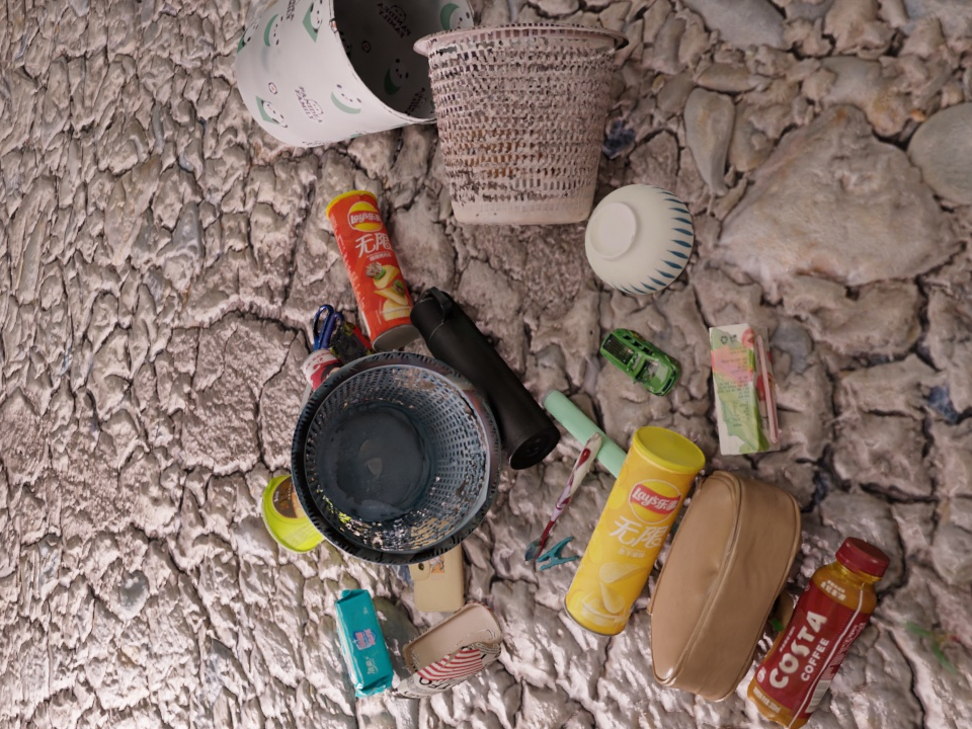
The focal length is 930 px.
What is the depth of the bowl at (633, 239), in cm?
97.1
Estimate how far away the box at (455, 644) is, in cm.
110.1
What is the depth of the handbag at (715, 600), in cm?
85.0
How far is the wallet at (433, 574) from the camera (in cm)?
114.9
